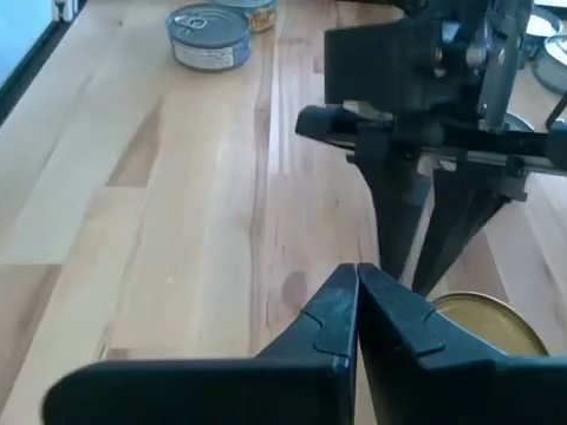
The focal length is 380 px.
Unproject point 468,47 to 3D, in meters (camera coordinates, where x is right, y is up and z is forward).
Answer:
(0.073, 0.066, 0.146)

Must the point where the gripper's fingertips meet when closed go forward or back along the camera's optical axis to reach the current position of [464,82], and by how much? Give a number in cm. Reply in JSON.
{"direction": "forward", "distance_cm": 5.0}

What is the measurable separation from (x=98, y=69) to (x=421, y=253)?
36.9 cm

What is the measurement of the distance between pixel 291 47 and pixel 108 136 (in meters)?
0.227

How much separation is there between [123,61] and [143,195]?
7.31 inches

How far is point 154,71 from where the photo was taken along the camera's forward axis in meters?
0.407

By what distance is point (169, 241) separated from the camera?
0.930 feet

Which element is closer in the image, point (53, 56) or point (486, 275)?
point (486, 275)

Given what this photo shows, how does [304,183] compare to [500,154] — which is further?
[304,183]

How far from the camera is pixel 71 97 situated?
375 millimetres

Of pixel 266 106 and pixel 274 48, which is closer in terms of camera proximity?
pixel 266 106

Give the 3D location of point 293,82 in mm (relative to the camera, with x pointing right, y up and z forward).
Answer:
(12, 138, 407)

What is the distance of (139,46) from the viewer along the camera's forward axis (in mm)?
434

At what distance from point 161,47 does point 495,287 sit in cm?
40.7

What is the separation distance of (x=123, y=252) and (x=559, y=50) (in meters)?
0.504

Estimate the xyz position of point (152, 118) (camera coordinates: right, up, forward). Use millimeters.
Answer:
(-117, 85, 362)

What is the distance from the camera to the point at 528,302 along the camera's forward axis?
25.8 cm

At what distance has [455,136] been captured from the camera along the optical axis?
184mm

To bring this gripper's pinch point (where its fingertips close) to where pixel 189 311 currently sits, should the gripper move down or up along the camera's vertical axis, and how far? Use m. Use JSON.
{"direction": "down", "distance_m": 0.044}

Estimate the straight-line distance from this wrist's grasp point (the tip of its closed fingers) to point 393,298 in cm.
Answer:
2.8

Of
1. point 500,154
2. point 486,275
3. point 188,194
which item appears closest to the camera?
point 500,154

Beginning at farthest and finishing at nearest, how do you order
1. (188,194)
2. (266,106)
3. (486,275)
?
(266,106) → (188,194) → (486,275)

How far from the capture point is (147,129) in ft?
1.162

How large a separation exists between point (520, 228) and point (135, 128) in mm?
341

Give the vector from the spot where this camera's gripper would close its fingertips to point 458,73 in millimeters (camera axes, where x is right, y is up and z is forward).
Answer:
(49, 75, 42)

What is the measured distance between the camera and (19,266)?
26.9 centimetres

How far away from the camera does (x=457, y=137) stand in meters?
0.183
